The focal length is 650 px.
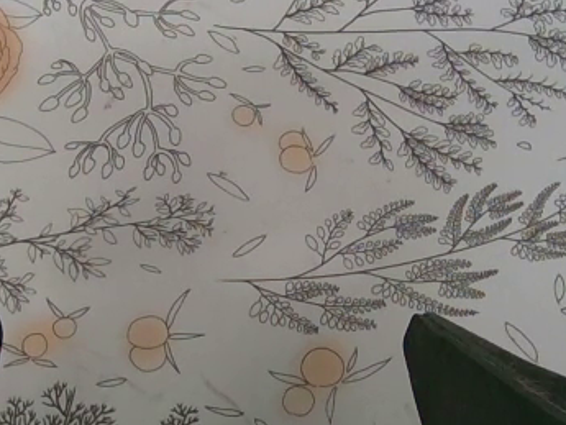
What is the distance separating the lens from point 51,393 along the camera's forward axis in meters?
0.162

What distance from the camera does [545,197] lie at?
198mm

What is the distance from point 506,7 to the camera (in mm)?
218

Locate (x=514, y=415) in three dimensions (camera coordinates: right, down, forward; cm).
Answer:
(3.5, 3.1, 10.1)

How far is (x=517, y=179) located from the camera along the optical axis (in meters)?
0.199

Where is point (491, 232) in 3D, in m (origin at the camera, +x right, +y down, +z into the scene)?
(0.059, 0.006, 0.192)

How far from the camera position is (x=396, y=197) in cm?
19.2

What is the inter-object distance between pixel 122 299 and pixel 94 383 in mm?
23

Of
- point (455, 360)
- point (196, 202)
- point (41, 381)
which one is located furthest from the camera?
point (196, 202)

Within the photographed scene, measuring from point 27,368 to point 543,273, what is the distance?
0.146m

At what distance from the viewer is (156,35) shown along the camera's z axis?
199mm

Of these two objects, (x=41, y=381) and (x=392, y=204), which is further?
(x=392, y=204)

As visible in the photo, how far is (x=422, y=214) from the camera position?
0.191 metres

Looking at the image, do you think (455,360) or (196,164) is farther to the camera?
(196,164)

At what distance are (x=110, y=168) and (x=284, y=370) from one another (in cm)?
7.5

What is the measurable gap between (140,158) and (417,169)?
0.081m

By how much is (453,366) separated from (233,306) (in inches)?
2.70

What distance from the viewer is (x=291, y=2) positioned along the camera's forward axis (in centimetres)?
20.8

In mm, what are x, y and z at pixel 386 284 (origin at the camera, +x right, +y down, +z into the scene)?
(28, 20, 183)

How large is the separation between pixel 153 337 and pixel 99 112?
0.226 ft

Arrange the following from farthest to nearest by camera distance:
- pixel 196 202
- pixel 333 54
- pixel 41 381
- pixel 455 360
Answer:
pixel 333 54, pixel 196 202, pixel 41 381, pixel 455 360

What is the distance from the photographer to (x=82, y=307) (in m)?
0.170

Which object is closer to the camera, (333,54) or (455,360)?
(455,360)
